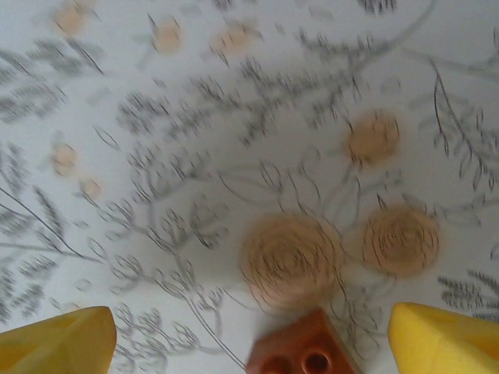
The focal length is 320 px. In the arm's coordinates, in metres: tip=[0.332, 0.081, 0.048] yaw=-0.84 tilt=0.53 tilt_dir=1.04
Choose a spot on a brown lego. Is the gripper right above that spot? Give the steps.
Brown lego: at (304, 360)
Where the gripper would land: (266, 295)
Offset right in the picture ≈ 0.014 m
Offset up in the picture ≈ -0.015 m
Picture right, in the arm's axes = (cos(yaw), sin(yaw)) = (cos(-0.84), sin(-0.84)) = (0.667, -0.745)
Picture up, in the arm's axes = (-sin(yaw), cos(yaw)) = (0.745, 0.667)
Move = offset right × picture right + offset up × picture up = 0.014 × (0.667, -0.745) + (-0.015) × (0.745, 0.667) = (-0.002, -0.020) m
New position = tip + move = (0.332, 0.081) + (-0.002, -0.020) = (0.330, 0.061) m
Length of the move = √((-0.002)² + (-0.020)²) = 0.02010 m
Lined up (within 0.02 m)? 0.02010 ≥ 0.02, so no
